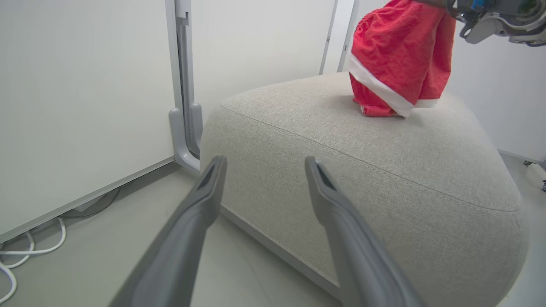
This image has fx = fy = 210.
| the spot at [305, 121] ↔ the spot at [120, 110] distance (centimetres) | 46.4 |
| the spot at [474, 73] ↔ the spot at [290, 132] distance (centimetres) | 113.0 |
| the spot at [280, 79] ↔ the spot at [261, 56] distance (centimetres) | 22.7 |
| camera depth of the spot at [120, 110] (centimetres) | 50.4 |
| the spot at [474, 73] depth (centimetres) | 92.0 |
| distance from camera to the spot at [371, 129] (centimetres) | 32.0 |
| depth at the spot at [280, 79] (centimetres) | 109.2 |
